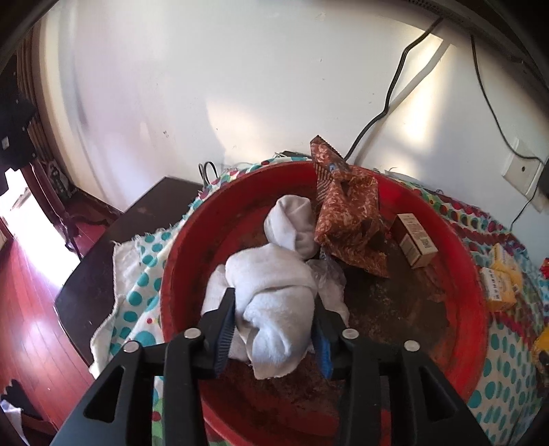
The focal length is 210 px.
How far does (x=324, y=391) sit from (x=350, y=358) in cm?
9.1

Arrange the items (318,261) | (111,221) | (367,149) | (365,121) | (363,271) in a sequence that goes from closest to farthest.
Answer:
1. (318,261)
2. (363,271)
3. (365,121)
4. (367,149)
5. (111,221)

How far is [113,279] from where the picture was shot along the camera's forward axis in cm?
32.8

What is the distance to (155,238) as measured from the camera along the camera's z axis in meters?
0.40

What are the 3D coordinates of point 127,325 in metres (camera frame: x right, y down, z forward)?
(-0.226, 0.139, 0.255)

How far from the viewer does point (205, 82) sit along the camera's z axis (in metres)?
0.32

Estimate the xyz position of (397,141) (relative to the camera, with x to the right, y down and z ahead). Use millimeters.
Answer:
(202, -152, 268)

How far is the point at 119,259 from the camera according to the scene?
0.36m

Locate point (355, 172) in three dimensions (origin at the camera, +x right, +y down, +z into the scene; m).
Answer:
(0.078, -0.059, 0.175)

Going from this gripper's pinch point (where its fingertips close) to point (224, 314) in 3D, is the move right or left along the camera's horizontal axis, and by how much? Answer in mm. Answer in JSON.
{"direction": "left", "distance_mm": 21}

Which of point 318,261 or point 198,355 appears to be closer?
point 198,355

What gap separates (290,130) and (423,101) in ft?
0.78

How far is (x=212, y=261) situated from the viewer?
0.20 m

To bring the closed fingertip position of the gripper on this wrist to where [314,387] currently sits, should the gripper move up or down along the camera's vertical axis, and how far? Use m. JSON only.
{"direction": "down", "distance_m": 0.078}

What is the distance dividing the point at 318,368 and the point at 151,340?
13.8 centimetres

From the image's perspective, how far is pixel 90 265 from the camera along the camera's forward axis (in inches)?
13.41

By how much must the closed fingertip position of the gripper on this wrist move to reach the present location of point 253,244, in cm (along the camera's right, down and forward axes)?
(-1.7, -2.7, 8.3)

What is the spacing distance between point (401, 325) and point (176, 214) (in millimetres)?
470

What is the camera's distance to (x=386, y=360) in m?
0.06

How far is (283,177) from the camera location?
25.7 centimetres

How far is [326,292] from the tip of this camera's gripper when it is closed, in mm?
41

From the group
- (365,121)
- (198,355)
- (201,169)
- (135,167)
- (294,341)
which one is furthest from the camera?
(135,167)

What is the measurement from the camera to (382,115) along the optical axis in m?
0.25

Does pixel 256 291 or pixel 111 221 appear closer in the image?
pixel 256 291

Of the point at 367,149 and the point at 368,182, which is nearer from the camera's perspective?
the point at 368,182

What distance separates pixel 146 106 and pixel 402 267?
64.1cm

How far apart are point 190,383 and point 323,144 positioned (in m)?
0.20
